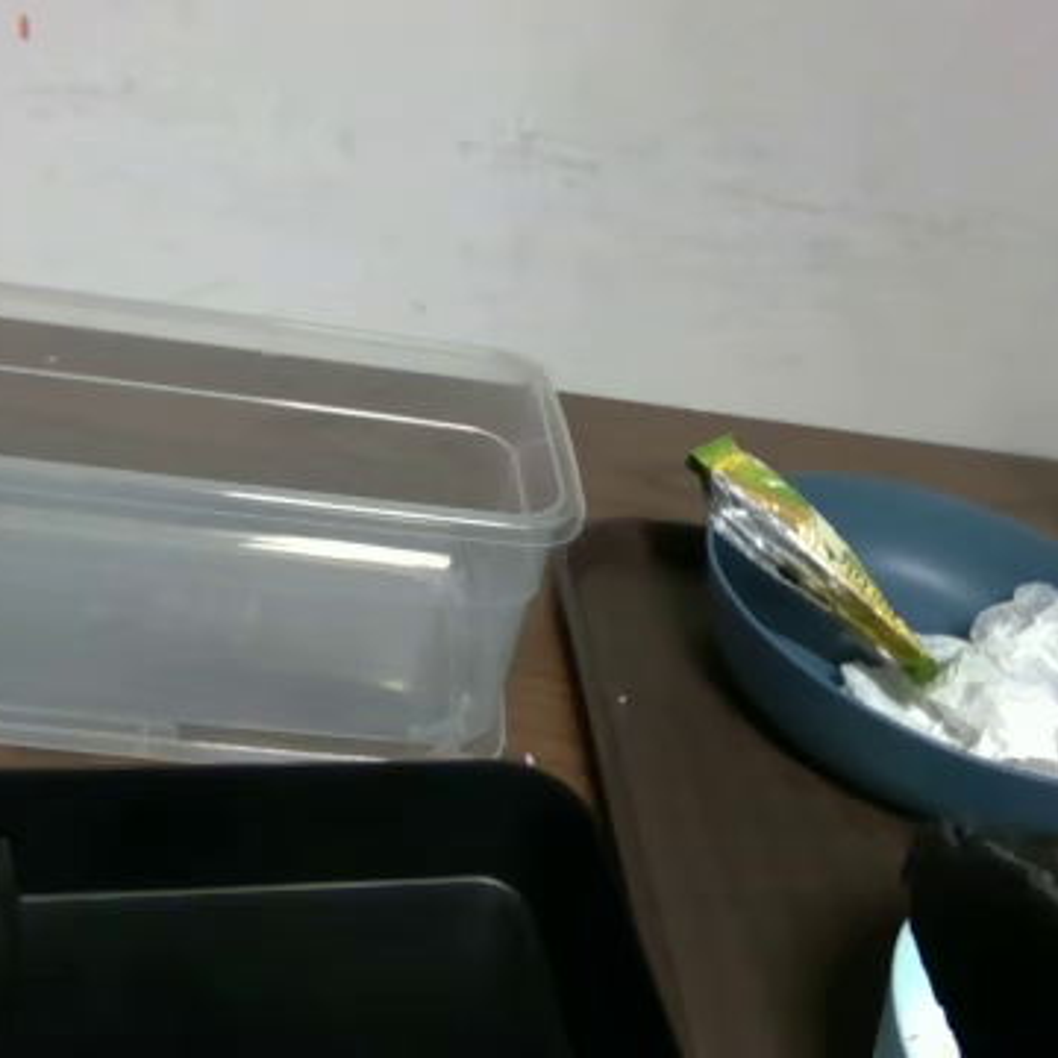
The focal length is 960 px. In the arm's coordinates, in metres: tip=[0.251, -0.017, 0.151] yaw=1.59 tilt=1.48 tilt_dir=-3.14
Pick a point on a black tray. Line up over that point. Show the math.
Black tray: pixel (362, 909)
Spot straight below the gripper: below the picture
Offset right in the picture ≈ 0.003 m
Offset up in the picture ≈ 0.112 m
Picture right, in the arm's axes = (cos(yaw), sin(yaw)) = (cos(1.59), sin(1.59)) = (-0.019, 1.000)
Picture up, in the arm's axes = (-sin(yaw), cos(yaw)) = (-1.000, -0.019)
Move = offset right · picture right + offset up · picture up = 0.003 · (-0.019, 1.000) + 0.112 · (-1.000, -0.019) = (-0.112, 0.001) m
Target = tip + move = (0.251, -0.017) + (-0.112, 0.001) = (0.139, -0.016) m
Length of the move = √((-0.112)² + 0.001²) = 0.112 m
Lined up to begin with (within 0.02 m)? 0.112 ≥ 0.02, so no
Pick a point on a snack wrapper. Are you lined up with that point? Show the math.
Snack wrapper: pixel (765, 518)
Spot straight below the gripper: below the picture
Offset right in the picture ≈ 0.142 m
Offset up in the picture ≈ 0.265 m
Picture right, in the arm's axes = (cos(yaw), sin(yaw)) = (cos(1.59), sin(1.59)) = (-0.019, 1.000)
Picture up, in the arm's axes = (-sin(yaw), cos(yaw)) = (-1.000, -0.019)
Move = offset right · picture right + offset up · picture up = 0.142 · (-0.019, 1.000) + 0.265 · (-1.000, -0.019) = (-0.268, 0.137) m
Target = tip + move = (0.251, -0.017) + (-0.268, 0.137) = (-0.017, 0.120) m
Length of the move = √((-0.268)² + 0.137²) = 0.301 m
Lined up (within 0.02 m)? 0.301 ≥ 0.02, so no
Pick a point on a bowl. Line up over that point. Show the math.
Bowl: pixel (950, 553)
Spot straight below the gripper: below the picture
Offset right in the picture ≈ 0.260 m
Offset up in the picture ≈ 0.316 m
Picture right, in the arm's axes = (cos(yaw), sin(yaw)) = (cos(1.59), sin(1.59)) = (-0.019, 1.000)
Picture up, in the arm's axes = (-sin(yaw), cos(yaw)) = (-1.000, -0.019)
Move = offset right · picture right + offset up · picture up = 0.260 · (-0.019, 1.000) + 0.316 · (-1.000, -0.019) = (-0.321, 0.254) m
Target = tip + move = (0.251, -0.017) + (-0.321, 0.254) = (-0.070, 0.237) m
Length of the move = √((-0.321)² + 0.254²) = 0.409 m
Lined up to begin with (within 0.02 m)? 0.409 ≥ 0.02, so no
